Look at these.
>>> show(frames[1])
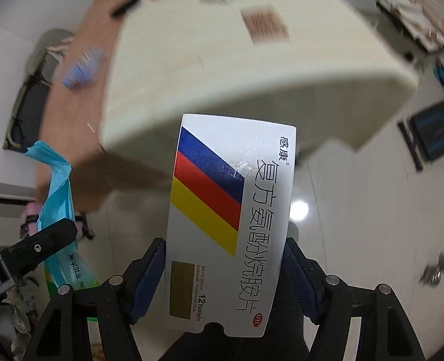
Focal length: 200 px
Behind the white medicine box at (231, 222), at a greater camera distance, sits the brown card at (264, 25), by 0.10 m.
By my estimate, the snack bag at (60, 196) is 0.12 m from the camera.
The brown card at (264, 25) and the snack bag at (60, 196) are 0.31 m apart.
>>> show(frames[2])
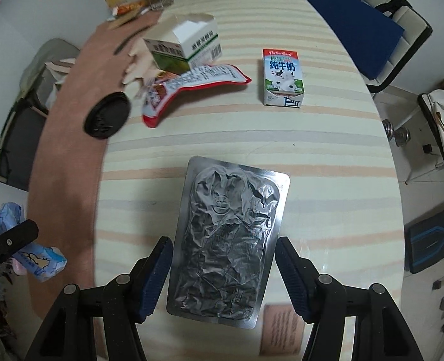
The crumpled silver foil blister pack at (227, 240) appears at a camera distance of 0.13 m.
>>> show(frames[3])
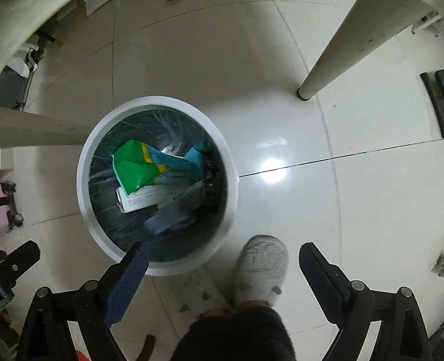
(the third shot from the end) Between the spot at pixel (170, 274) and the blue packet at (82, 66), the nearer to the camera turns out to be the spot at pixel (170, 274).
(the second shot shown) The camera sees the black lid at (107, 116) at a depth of 0.27 m.
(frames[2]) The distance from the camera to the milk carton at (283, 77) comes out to 0.21 m.
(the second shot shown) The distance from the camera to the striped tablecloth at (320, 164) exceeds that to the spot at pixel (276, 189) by 0.08 m.
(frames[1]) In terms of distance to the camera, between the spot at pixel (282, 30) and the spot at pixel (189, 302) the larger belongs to the spot at pixel (282, 30).
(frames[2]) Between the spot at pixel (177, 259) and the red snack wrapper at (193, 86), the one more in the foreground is the spot at pixel (177, 259).
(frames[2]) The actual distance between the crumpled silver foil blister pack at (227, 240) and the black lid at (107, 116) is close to 0.29 m.
